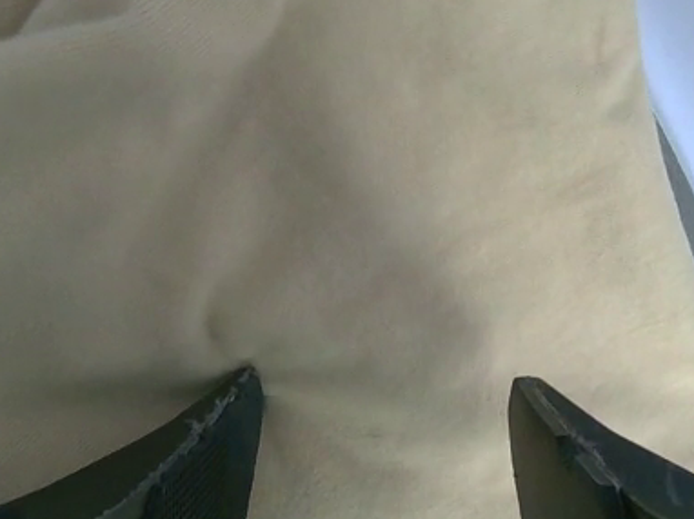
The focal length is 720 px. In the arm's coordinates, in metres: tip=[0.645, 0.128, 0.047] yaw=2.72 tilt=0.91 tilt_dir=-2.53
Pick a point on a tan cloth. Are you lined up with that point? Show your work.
Tan cloth: pixel (306, 122)
Going straight down, the gripper lands at: (332, 368)
Offset right in the image ~ -0.007 m
Offset up in the image ~ 0.056 m
Image right, in the arm's axes = (cos(yaw), sin(yaw)) = (cos(2.72), sin(2.72)) = (-0.912, 0.409)
Image up, in the arm's axes = (-sin(yaw), cos(yaw)) = (-0.409, -0.912)
Move = offset right * image right + offset up * image up = -0.007 * (-0.912, 0.409) + 0.056 * (-0.409, -0.912) = (-0.017, -0.054) m
New position = tip + move = (0.645, 0.128) + (-0.017, -0.054) = (0.628, 0.074) m
Distance to move = sqrt((-0.017)**2 + (-0.054)**2) = 0.057 m
Lined up (within 0.02 m)? 0.057 >= 0.02, so no
